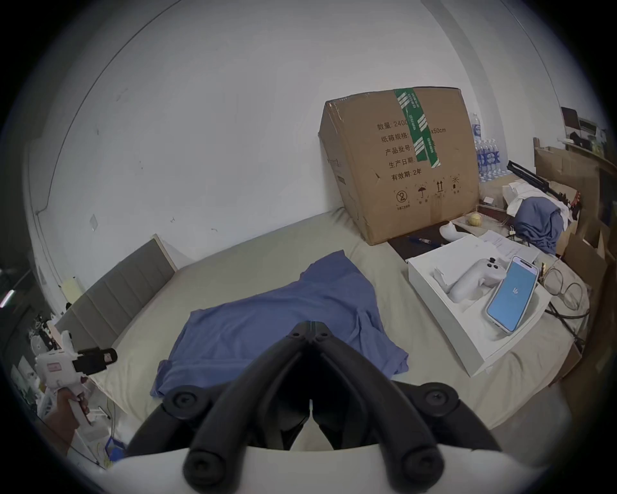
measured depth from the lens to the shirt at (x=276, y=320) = 17.2 inches.
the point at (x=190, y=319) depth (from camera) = 22.0 inches.
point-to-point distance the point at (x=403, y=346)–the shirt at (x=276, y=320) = 11.9 inches.
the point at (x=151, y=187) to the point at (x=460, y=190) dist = 76.4 inches.
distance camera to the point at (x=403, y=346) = 10.7 inches.
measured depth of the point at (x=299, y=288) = 20.0 inches.
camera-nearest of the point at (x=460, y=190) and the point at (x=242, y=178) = The point at (x=460, y=190).
